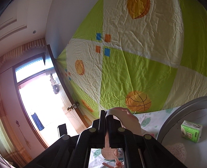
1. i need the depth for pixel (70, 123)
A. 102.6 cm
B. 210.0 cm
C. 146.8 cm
C
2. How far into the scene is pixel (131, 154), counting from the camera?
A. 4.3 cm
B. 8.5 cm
A
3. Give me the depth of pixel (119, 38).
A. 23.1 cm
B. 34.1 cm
B
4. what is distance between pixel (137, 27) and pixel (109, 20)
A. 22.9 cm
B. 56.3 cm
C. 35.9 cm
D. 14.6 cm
D
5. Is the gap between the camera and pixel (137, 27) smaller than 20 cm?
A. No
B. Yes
A
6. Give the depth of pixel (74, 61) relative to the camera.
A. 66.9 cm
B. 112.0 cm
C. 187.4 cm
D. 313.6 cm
A
